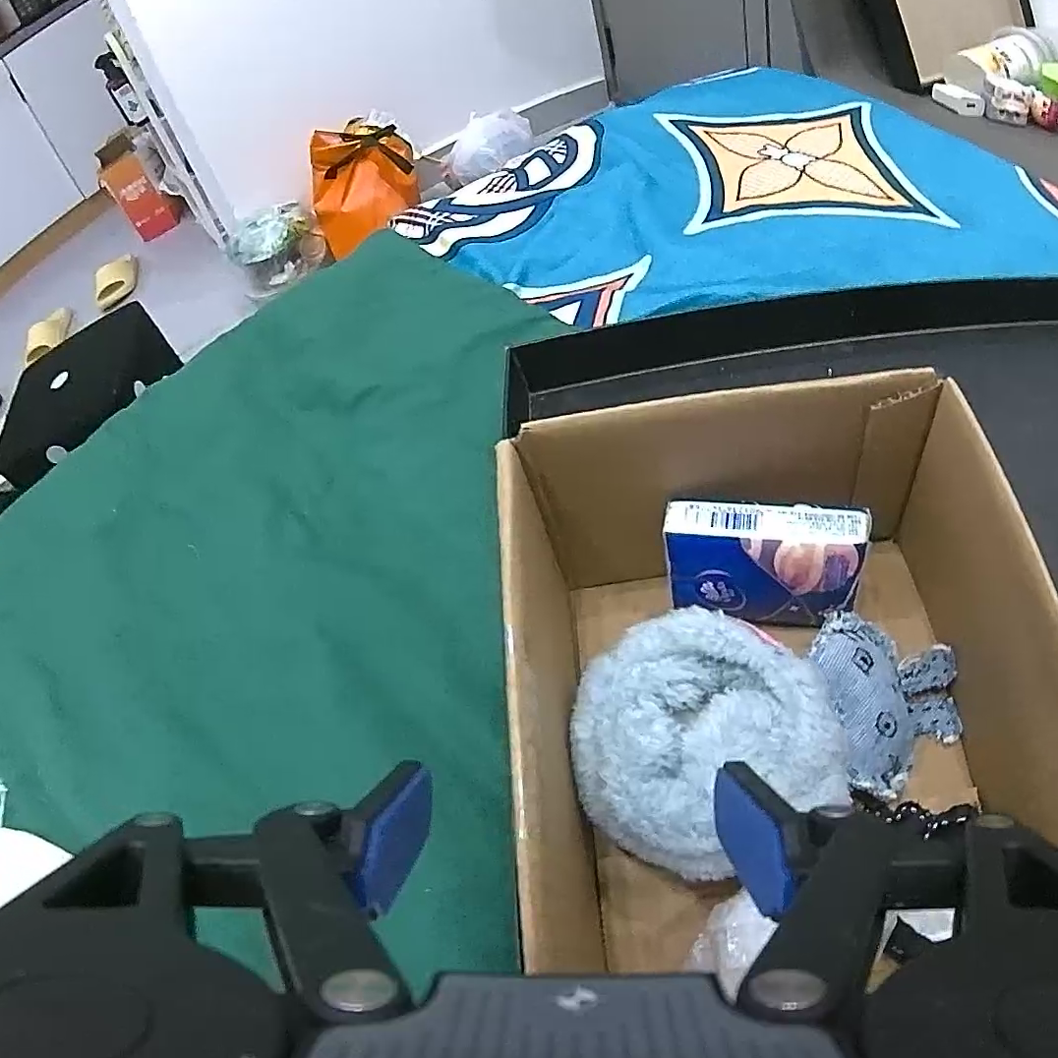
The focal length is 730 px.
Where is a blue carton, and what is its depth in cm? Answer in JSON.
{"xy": [778, 564], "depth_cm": 24.8}
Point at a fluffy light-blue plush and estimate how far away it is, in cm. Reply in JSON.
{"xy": [695, 689], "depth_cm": 21.6}
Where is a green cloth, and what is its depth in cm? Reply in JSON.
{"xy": [242, 605], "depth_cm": 35.5}
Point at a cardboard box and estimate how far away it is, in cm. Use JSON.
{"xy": [122, 174], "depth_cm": 139.5}
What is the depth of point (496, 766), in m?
0.290
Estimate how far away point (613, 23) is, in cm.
126.6
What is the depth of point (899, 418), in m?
0.230
